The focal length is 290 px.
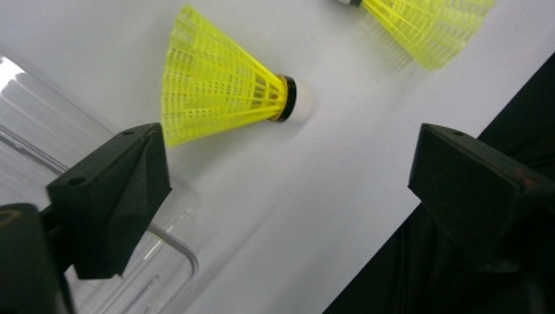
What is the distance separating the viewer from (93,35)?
15.1 centimetres

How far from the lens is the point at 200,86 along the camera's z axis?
13.3 cm

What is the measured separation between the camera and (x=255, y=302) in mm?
205

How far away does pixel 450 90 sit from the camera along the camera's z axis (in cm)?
21.1

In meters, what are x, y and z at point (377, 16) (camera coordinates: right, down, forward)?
(0.058, -0.080, 0.167)

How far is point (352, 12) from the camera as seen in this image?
18.2 cm

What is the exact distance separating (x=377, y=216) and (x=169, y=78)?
169 millimetres

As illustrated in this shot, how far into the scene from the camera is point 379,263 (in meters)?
0.298

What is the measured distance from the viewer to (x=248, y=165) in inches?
7.30

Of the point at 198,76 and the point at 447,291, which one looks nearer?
the point at 198,76

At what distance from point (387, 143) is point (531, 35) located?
140 millimetres

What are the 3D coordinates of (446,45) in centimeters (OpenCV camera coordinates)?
(8.8, -5.8, 15.0)

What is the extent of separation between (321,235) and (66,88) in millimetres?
178

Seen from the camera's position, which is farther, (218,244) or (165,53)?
(218,244)

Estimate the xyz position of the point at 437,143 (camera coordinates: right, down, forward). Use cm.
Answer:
(4.7, -0.4, 8.5)

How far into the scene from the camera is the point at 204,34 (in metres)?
0.132

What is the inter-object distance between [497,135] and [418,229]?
0.408 ft

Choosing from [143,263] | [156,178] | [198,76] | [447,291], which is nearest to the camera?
[156,178]

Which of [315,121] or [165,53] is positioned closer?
[165,53]

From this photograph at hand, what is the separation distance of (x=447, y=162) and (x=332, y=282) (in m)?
0.165

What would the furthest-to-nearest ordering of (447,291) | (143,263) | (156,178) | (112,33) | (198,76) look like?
(447,291)
(143,263)
(112,33)
(198,76)
(156,178)

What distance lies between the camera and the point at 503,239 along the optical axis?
0.066m

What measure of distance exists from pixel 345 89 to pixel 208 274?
0.497ft
